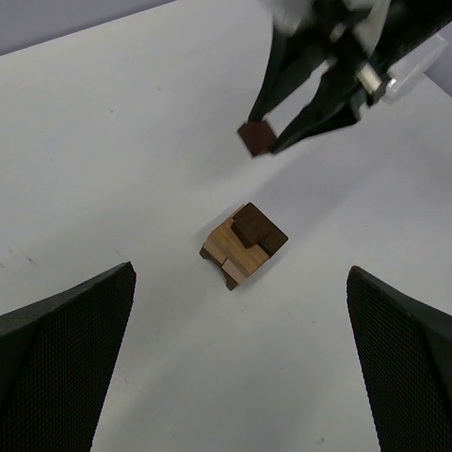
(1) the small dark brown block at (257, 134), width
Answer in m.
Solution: Roughly 0.027 meters.
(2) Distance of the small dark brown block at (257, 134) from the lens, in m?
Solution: Roughly 0.316 meters.
